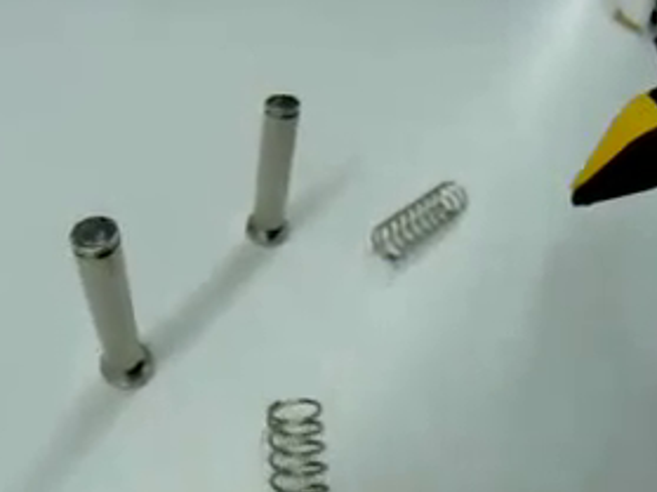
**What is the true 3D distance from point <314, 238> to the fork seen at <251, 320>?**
I can't find the fork in this picture.

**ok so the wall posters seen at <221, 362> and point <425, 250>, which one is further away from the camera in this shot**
I'd need a view that shows the wall posters, and this one doesn't.

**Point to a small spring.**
<293, 467>

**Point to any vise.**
I can't find the vise in this picture.

